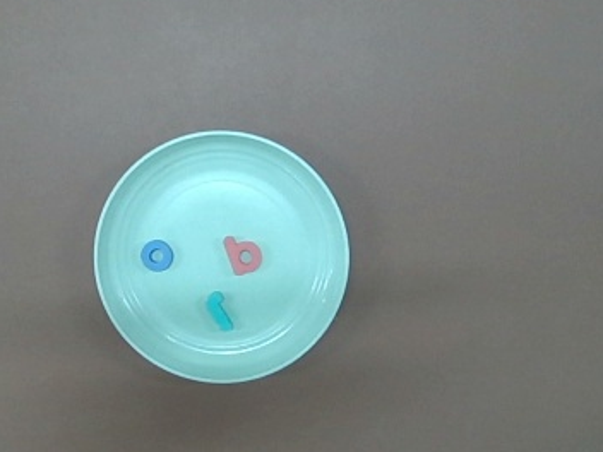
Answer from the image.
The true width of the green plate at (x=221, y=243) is 7.7 inches.
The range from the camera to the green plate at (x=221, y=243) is 21.0 inches.
